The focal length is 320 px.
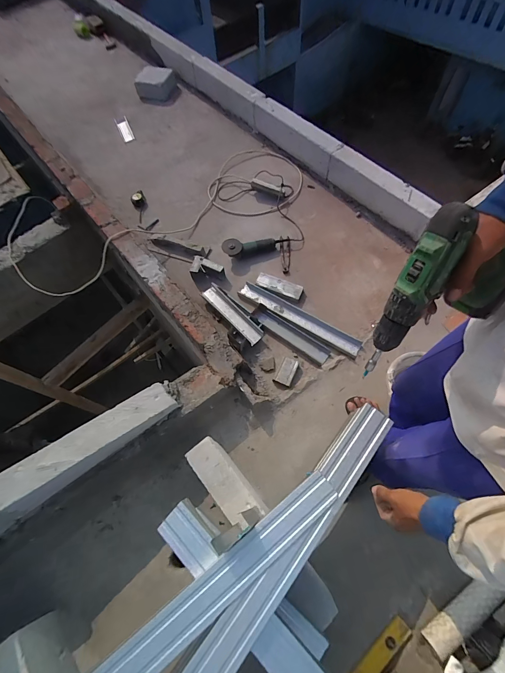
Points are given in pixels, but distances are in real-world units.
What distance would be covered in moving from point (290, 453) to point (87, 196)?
59.62 inches

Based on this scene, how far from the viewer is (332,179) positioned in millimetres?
1713

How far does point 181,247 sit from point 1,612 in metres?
1.48

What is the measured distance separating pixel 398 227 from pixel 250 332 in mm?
925

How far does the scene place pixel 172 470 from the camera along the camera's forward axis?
118.3 cm

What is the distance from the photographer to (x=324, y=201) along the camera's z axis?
1663 mm

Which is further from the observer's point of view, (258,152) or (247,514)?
(258,152)

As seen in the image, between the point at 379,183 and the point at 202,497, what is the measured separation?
1571 millimetres

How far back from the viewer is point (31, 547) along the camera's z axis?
3.311 ft

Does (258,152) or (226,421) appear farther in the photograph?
(258,152)

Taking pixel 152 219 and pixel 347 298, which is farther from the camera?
pixel 152 219

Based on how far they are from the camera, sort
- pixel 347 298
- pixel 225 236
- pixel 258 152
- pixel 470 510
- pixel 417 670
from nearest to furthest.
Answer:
pixel 470 510 → pixel 417 670 → pixel 347 298 → pixel 225 236 → pixel 258 152

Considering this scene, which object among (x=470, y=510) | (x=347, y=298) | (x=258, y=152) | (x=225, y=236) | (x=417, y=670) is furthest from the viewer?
(x=258, y=152)

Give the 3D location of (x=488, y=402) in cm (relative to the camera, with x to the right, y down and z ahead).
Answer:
(34.3, 9.6, 46.0)

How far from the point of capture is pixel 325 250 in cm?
156.9

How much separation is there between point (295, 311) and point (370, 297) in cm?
35.3

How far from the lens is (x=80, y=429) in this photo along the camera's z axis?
949mm

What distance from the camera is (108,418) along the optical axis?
3.202 ft

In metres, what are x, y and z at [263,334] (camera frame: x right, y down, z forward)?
(0.047, -0.009, 1.347)

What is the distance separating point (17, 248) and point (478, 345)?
197.9 cm

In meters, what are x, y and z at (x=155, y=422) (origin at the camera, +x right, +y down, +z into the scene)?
(-0.317, 0.280, 1.038)

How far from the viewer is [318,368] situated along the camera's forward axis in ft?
4.31

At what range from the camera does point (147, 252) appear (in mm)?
1425
